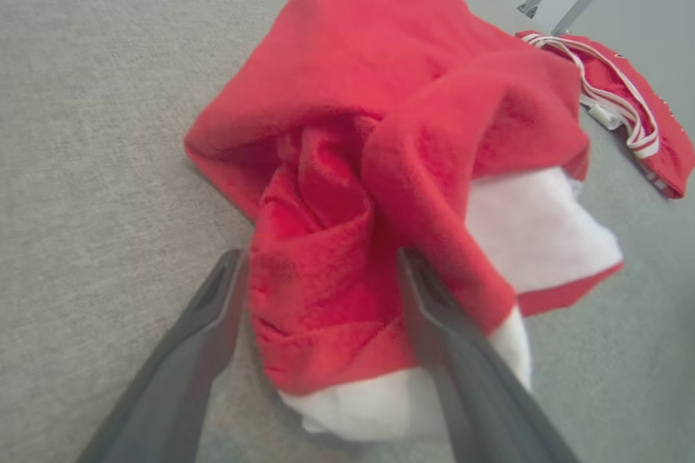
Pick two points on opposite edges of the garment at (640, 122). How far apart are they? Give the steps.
True size ≈ 16.8 cm
Edge pixels: (561, 36), (688, 174)
Size in the image = √((688 − 561)² + (174 − 36)²) = 188 px
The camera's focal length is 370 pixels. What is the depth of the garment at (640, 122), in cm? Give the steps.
Depth = focal length × true size ÷ size in the image = 370 × 16.8 ÷ 188 = 33.1 cm
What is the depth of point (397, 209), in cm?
9.2
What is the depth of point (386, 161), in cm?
8.8
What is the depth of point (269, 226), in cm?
11.3
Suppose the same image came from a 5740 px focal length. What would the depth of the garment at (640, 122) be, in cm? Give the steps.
Depth = focal length × true size ÷ size in the image = 5740 × 16.8 ÷ 188 = 512.9 cm
